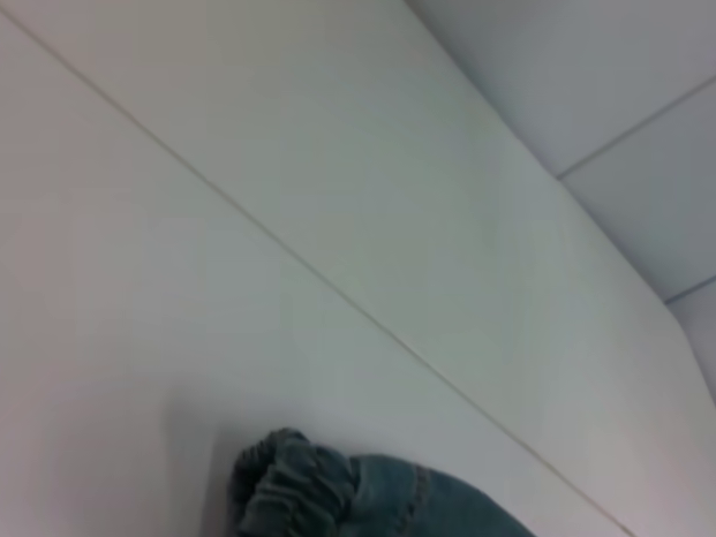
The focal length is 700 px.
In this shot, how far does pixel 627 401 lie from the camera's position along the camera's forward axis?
713mm

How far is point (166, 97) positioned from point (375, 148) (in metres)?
0.214

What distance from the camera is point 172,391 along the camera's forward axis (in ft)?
0.883

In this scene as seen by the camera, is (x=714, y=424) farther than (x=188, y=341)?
Yes

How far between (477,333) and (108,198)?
30.4 cm

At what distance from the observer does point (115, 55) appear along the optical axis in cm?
34.9

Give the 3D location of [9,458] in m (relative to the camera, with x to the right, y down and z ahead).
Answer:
(-0.103, 0.056, 0.209)

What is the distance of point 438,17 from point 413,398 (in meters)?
0.588

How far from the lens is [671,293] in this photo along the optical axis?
1145 mm

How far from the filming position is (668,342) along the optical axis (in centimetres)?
100.8

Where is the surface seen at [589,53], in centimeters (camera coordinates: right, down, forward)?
(28.4, -26.4, 87.5)

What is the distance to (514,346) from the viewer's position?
0.560 metres

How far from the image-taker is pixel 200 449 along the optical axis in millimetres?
265

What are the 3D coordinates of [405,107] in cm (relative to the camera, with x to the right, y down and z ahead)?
(4.4, -14.9, 65.3)

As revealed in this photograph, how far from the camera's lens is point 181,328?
0.289m

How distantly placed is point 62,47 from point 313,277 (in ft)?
0.540

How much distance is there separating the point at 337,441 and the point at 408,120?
38.2 cm

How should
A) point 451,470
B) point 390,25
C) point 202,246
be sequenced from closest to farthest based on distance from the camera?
point 202,246 < point 451,470 < point 390,25

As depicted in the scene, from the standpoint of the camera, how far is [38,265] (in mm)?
251

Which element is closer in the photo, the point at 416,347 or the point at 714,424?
the point at 416,347

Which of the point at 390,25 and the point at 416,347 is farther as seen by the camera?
the point at 390,25

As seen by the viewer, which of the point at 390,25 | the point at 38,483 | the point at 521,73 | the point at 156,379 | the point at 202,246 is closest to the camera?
the point at 38,483
